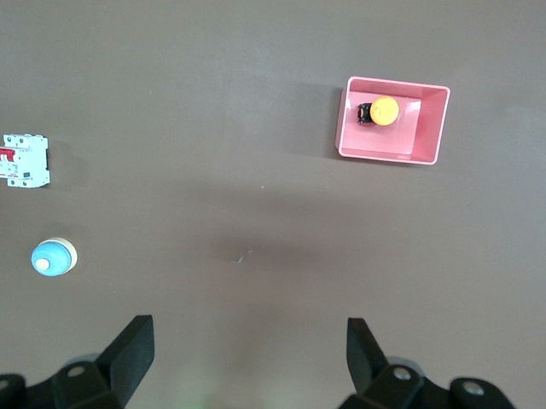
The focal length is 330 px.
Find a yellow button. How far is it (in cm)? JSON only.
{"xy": [384, 111], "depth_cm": 44.9}
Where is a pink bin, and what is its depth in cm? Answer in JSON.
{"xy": [410, 141], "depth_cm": 53.6}
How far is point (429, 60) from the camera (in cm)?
51.3
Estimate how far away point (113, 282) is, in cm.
58.0
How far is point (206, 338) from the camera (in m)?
0.606
